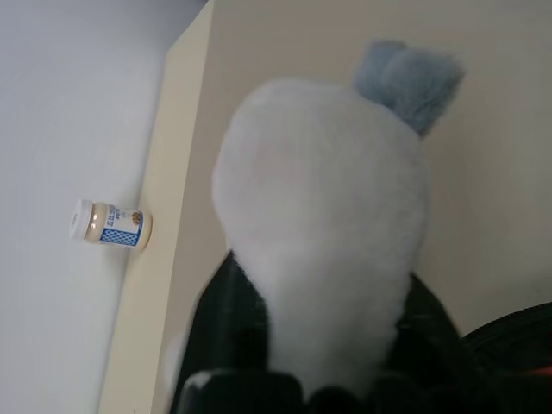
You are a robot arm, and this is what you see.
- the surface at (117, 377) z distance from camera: 46.7 cm
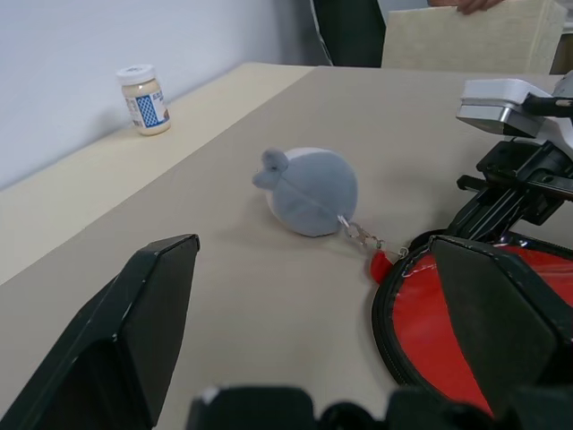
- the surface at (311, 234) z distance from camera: 31.7 cm
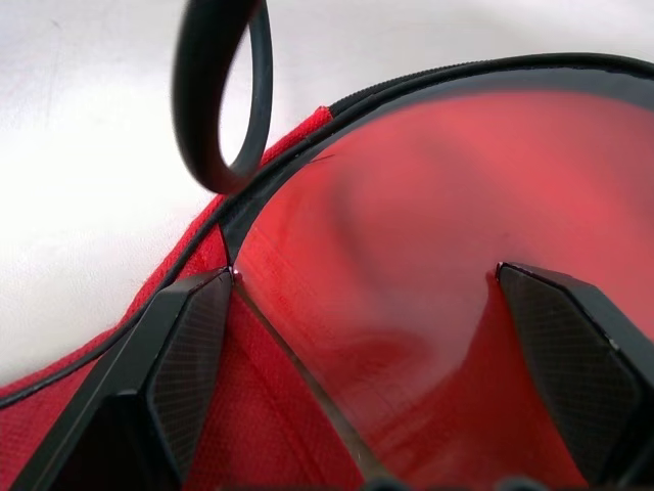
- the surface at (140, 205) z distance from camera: 12.0 cm
